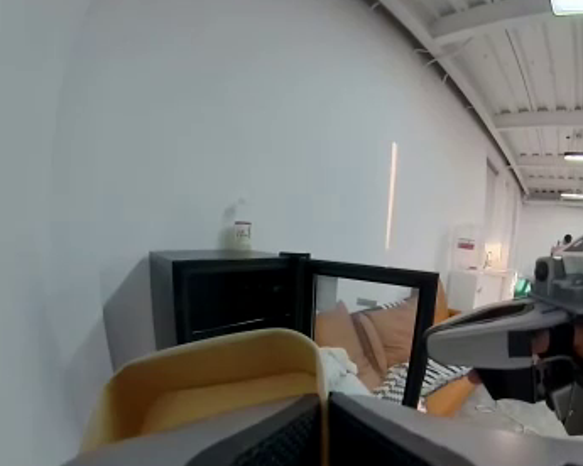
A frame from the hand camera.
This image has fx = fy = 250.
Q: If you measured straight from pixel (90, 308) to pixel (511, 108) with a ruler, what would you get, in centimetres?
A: 427.3 cm.
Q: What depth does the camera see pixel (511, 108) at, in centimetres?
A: 248.4 cm.
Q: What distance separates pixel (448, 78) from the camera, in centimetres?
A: 219.4 cm.
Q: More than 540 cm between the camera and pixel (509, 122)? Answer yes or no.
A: No.
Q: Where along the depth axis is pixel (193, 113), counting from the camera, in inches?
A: 35.9 in.
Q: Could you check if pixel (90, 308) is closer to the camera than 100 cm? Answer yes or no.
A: Yes.
